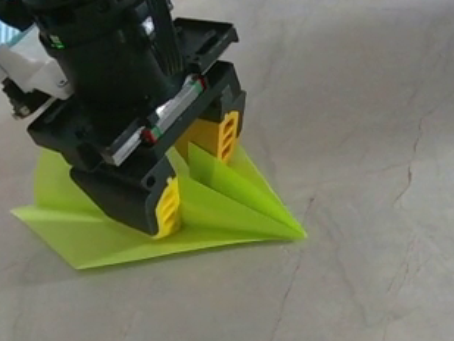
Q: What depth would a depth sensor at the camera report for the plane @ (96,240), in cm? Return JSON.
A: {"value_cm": 35.5}
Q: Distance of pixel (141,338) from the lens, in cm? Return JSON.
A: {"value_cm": 29.8}
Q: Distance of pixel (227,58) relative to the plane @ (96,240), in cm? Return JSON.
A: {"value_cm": 19.3}
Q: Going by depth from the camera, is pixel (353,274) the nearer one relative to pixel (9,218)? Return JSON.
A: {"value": true}
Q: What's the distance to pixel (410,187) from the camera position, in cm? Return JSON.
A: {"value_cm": 31.6}
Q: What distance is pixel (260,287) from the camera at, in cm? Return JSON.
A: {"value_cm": 29.8}
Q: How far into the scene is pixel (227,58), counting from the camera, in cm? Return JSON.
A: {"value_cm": 47.0}
